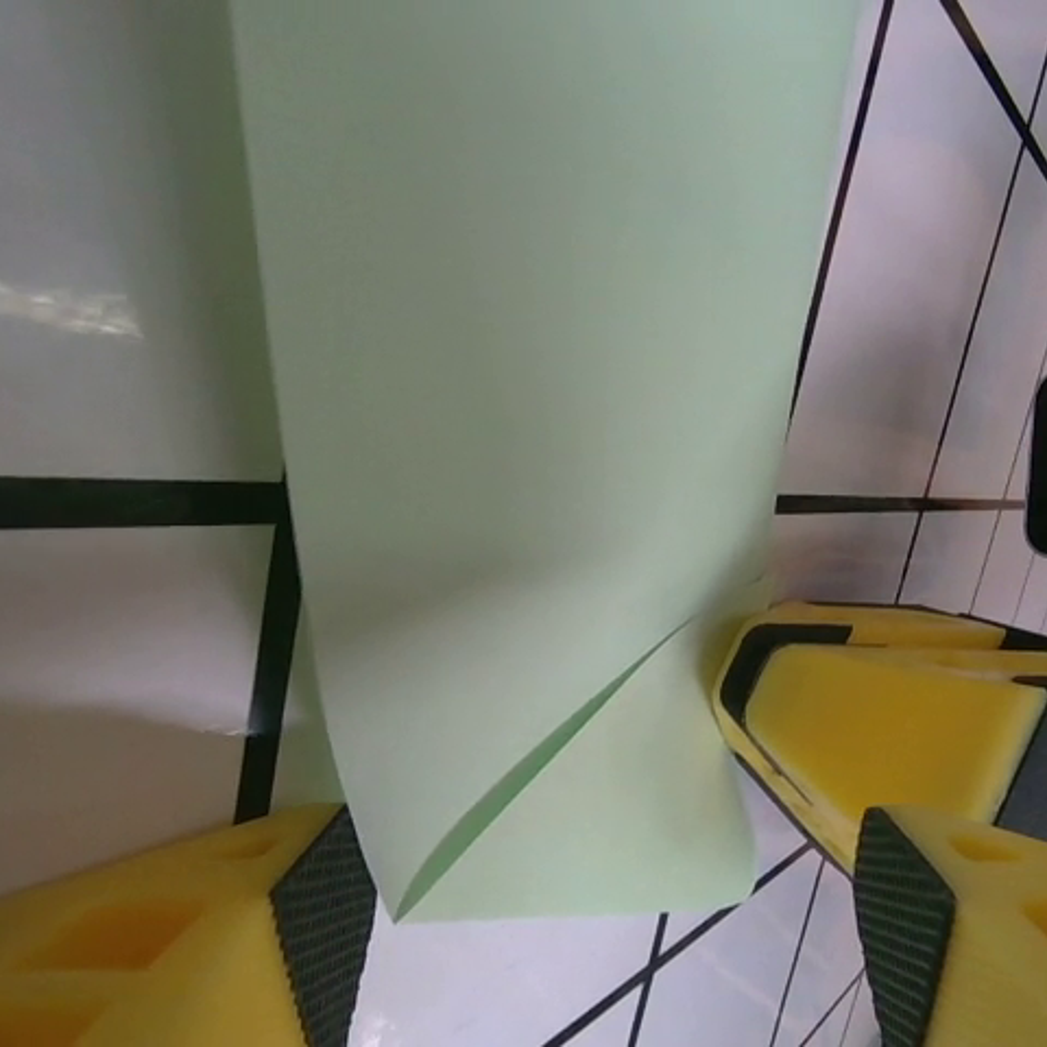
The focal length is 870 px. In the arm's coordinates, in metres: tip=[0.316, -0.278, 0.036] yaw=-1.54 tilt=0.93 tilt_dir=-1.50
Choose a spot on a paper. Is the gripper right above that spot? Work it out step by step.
Paper: at (542, 437)
Where the gripper would land: (458, 754)
Error right in the picture ≈ 0.017 m
Error up in the picture ≈ 0.036 m
Picture right, in the arm's axes = (cos(yaw), sin(yaw)) = (cos(-1.54), sin(-1.54)) = (0.031, -1.000)
Picture up, in the arm's axes = (-sin(yaw), cos(yaw)) = (1.000, 0.031)
Move = error right · picture right + error up · picture up = 0.017 · (0.031, -1.000) + 0.036 · (1.000, 0.031) = (0.037, -0.016) m
Target = tip + move = (0.316, -0.278) + (0.037, -0.016) = (0.353, -0.294) m
Length of the move = √(0.037² + (-0.016)²) = 0.040 m
Lined up (within 0.02 m)? 0.040 ≥ 0.02, so no
